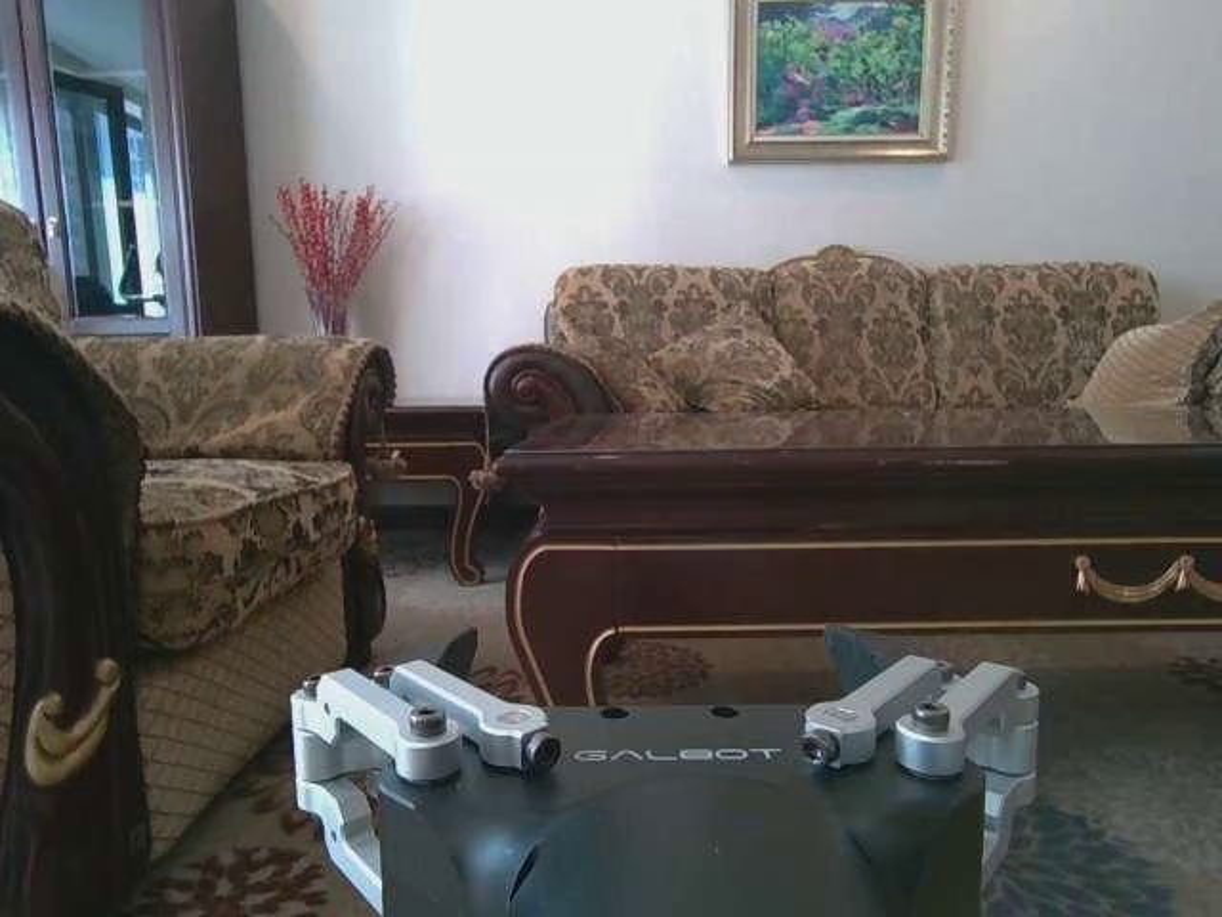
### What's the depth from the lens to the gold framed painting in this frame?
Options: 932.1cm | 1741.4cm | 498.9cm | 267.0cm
267.0cm

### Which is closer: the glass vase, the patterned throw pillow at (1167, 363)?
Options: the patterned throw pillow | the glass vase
the patterned throw pillow

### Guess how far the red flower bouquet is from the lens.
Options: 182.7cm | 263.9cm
263.9cm

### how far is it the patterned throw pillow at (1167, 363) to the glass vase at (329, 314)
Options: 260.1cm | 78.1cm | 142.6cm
260.1cm

